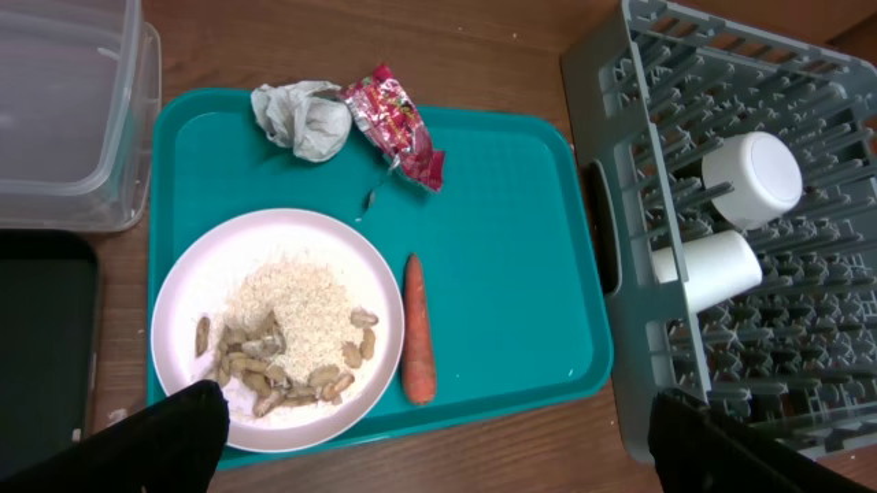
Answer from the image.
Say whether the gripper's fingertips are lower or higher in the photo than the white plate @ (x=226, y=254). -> lower
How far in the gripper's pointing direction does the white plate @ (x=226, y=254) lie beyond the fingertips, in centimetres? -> 24.1 centimetres
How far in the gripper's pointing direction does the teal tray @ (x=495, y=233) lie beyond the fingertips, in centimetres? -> 35.0 centimetres
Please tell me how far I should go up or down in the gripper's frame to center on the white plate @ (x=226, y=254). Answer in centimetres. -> 8.6 centimetres down
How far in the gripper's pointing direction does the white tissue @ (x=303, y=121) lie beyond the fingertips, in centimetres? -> 29.6 centimetres
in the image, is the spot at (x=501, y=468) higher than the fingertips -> no
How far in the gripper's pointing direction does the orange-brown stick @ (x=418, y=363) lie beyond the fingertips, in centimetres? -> 22.1 centimetres
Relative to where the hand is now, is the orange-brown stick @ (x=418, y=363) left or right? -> left
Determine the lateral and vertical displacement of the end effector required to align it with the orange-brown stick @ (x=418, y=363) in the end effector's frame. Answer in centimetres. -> 1.8 centimetres to the left; 17.9 centimetres down
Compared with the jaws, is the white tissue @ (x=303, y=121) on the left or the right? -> left
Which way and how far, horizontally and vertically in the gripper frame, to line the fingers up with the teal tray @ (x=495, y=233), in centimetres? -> 5.7 centimetres to the right; 11.7 centimetres down
